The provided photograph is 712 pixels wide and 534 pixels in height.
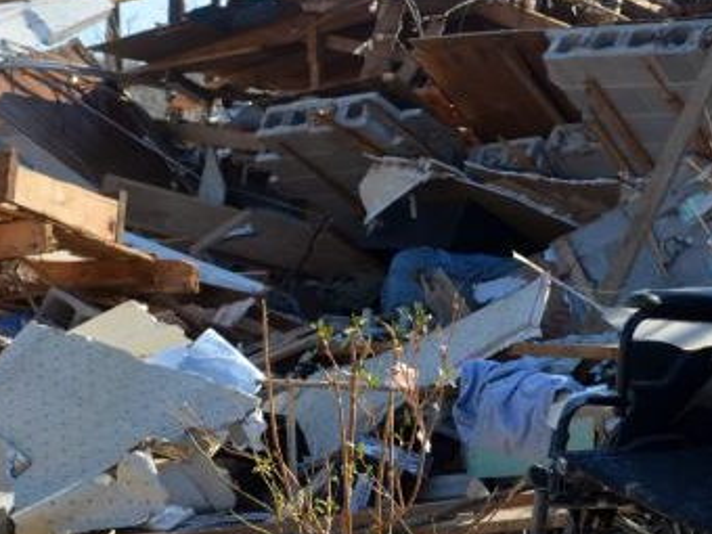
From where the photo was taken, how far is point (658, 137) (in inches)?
366

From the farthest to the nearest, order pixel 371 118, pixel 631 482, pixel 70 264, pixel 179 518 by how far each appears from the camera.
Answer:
1. pixel 371 118
2. pixel 70 264
3. pixel 179 518
4. pixel 631 482

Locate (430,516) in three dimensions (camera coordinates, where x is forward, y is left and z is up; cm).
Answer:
(644, -27, -92)

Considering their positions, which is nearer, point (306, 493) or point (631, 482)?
point (631, 482)

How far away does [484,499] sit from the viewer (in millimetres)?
6556

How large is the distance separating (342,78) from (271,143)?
85cm

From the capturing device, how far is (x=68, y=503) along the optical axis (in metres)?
7.07

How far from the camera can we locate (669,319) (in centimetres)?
422

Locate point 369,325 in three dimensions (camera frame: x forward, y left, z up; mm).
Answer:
(8872, -69, -296)

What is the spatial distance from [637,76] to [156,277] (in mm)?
2658

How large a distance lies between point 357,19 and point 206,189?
1555 mm

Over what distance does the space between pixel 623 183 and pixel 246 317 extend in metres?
2.10

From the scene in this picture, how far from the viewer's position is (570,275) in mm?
9052

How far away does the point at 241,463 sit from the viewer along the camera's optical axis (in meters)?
7.40

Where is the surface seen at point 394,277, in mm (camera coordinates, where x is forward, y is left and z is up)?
(9977, -220, -60)

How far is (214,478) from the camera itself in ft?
23.3

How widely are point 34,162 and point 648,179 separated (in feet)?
15.3

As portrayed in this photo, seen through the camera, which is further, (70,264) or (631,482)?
(70,264)

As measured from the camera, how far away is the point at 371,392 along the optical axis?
7.07 metres

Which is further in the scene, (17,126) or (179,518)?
(17,126)

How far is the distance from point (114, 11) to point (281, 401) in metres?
8.24

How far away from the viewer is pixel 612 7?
10.3 m

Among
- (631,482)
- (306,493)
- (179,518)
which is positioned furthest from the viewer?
(179,518)
